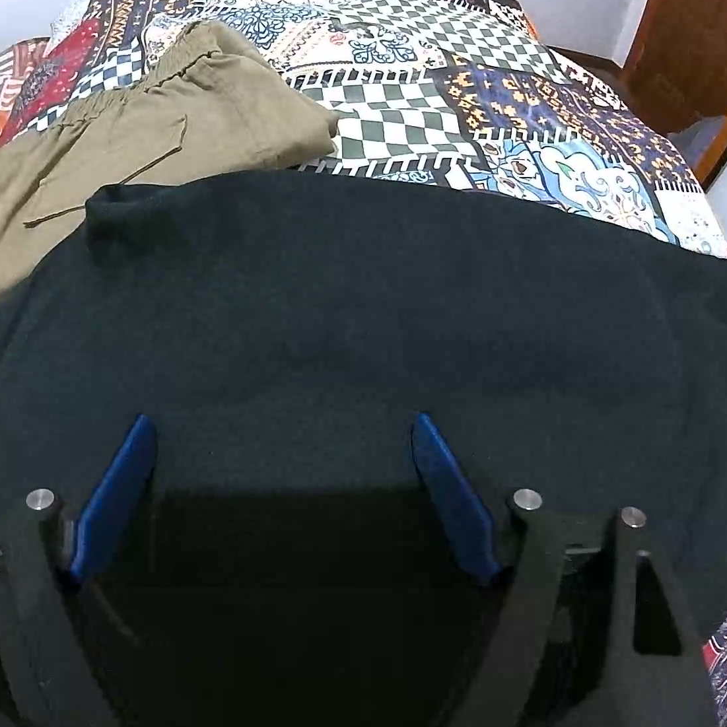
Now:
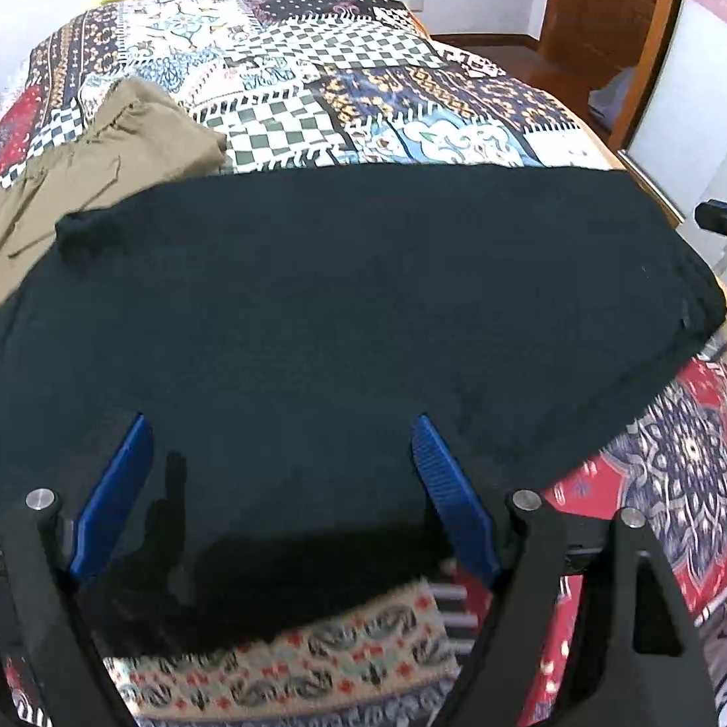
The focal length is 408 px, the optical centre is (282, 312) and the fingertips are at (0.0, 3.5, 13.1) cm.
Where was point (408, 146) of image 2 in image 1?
[545, 177]
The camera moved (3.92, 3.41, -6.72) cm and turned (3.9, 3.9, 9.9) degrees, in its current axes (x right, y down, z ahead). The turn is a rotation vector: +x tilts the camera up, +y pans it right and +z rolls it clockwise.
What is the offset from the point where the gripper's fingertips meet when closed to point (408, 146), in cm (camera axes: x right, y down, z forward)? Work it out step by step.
In image 1: (545, 177)
Lens distortion: too large to triangulate
Estimated depth ~ 29.8 cm
Right of the camera ~ 10.1 cm
Down from the camera ~ -13.3 cm
Offset = (right, down, depth) - fingertips = (10.1, -13.3, 29.8) - (0.0, 3.5, 13.1) = (10.1, -16.8, 16.7) cm
If I closed now, would that point be between the fingertips? no
